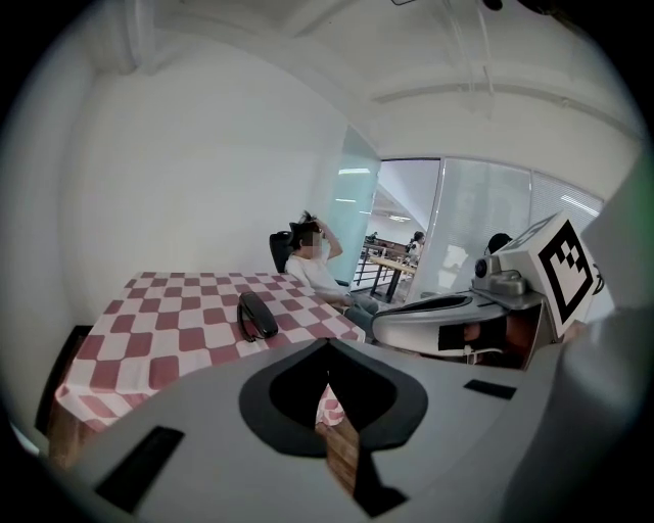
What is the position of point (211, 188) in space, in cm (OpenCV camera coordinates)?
(-84.6, -54.8, 91.1)

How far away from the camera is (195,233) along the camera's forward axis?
0.931 meters

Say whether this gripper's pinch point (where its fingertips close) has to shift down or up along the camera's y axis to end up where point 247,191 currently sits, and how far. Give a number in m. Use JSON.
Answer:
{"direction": "up", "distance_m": 0.633}

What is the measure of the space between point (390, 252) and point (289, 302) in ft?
9.912

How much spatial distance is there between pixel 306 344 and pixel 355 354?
3.2 cm

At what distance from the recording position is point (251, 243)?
49.57 inches

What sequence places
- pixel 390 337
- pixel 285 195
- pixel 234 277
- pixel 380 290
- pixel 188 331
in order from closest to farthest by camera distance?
1. pixel 390 337
2. pixel 188 331
3. pixel 234 277
4. pixel 285 195
5. pixel 380 290

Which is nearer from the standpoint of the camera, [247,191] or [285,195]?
[247,191]

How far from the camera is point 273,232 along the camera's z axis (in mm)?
1363

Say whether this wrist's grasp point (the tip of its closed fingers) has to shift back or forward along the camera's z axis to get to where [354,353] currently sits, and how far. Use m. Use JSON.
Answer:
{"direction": "back", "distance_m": 0.028}

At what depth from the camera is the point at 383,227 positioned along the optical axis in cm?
372.8

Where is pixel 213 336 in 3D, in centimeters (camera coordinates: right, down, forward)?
(-28.5, 18.5, 31.5)

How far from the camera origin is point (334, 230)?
1844mm

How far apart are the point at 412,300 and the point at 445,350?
1.982 meters

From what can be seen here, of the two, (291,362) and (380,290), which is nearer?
(291,362)

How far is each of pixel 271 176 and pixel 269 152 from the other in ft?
0.673

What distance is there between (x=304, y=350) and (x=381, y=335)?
66 mm

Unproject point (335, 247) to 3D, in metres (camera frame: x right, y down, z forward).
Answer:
(0.073, -0.124, 1.235)

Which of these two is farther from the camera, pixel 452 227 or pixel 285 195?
pixel 452 227

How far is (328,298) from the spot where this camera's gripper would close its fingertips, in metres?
0.899

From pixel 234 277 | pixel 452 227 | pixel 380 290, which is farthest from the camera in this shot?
pixel 380 290

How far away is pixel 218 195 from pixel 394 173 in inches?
100.13

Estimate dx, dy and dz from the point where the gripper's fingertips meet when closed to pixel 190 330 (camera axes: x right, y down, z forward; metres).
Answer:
(-0.358, 0.120, 0.192)

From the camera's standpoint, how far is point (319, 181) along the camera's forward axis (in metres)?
1.511

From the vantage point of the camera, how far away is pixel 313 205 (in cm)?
155.7

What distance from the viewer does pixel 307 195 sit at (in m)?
1.474

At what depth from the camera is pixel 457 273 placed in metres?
1.433
